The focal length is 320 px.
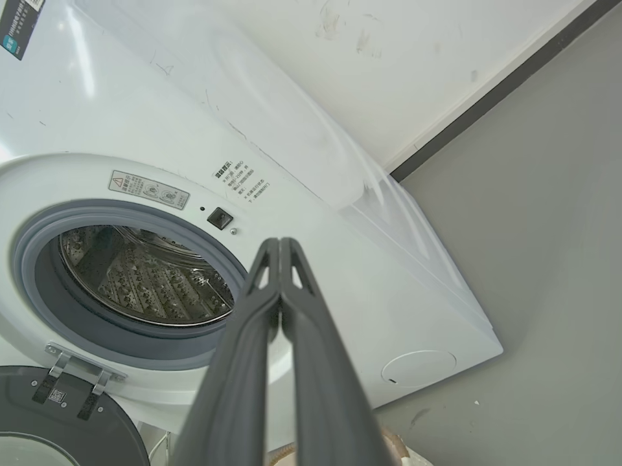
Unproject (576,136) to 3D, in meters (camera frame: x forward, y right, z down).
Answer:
(0.651, 0.512, -0.187)

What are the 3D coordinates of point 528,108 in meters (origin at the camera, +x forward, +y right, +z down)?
(0.777, 0.502, -0.290)

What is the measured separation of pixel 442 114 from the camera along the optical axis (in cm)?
86.5

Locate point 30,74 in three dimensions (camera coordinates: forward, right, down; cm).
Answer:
(22.9, -22.9, -13.0)

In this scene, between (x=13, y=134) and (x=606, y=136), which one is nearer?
(x=13, y=134)

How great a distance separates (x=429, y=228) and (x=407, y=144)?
27.9 cm

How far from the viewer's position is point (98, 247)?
69.5cm

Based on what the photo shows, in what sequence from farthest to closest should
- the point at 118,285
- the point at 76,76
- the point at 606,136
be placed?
1. the point at 118,285
2. the point at 606,136
3. the point at 76,76

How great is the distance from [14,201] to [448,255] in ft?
2.412

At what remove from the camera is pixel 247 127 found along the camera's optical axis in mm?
291

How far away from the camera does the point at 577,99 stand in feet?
2.278

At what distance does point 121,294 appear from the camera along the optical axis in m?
0.696

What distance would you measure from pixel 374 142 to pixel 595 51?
50.5 cm

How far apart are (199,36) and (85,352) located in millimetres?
518

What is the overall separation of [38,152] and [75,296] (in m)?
0.321

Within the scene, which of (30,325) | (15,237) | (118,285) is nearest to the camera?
(15,237)

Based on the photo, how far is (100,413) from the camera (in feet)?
1.591

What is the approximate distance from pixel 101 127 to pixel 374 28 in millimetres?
699

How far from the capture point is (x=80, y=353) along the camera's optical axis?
490mm

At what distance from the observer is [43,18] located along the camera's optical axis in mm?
208

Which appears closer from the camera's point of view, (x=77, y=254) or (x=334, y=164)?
(x=334, y=164)

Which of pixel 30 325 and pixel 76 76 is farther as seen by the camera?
pixel 30 325

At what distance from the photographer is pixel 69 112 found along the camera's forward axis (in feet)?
0.816
